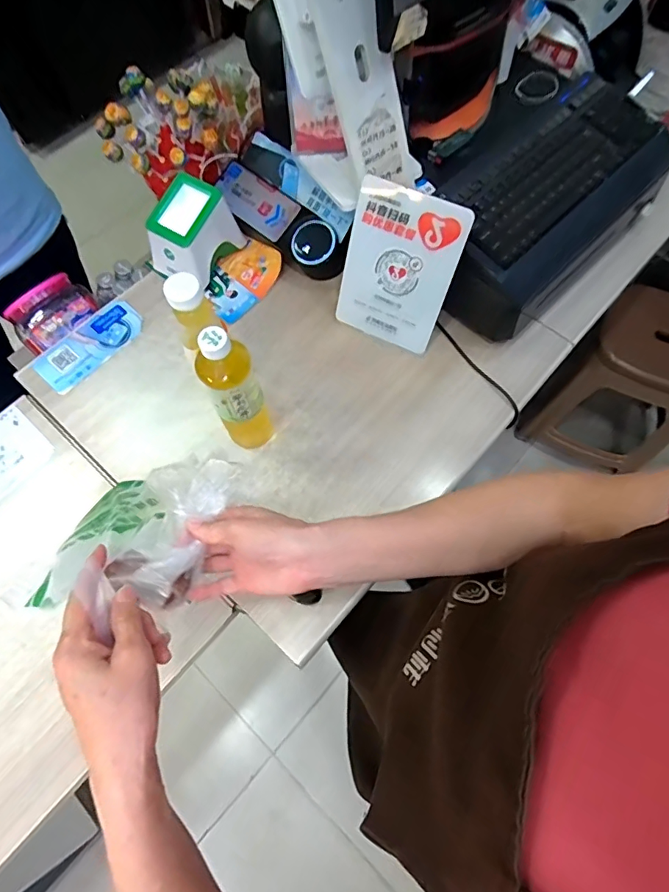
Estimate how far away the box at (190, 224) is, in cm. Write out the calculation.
Edges: (219, 189), (159, 274)
Actual size ≈ 15.9 cm
Size in the image = √((219 − 159)² + (274 − 189)²) = 104 px
Focal length ≈ 480 px
Distance = focal length × actual size ÷ size in the image = 480 × 15.9 ÷ 104 = 73.4 cm
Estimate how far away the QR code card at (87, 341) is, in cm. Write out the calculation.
Edges: (44, 381), (136, 311)
Actual size ≈ 17.6 cm
Size in the image = √((136 − 44)² + (381 − 311)²) = 116 px
Distance = focal length × actual size ÷ size in the image = 480 × 17.6 ÷ 116 = 72.8 cm
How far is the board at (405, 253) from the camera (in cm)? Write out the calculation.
Edges: (421, 192), (370, 336)
Actual size ≈ 20.7 cm
Size in the image = √((421 − 370)² + (336 − 192)²) = 153 px
Distance = focal length × actual size ÷ size in the image = 480 × 20.7 ÷ 153 = 64.9 cm
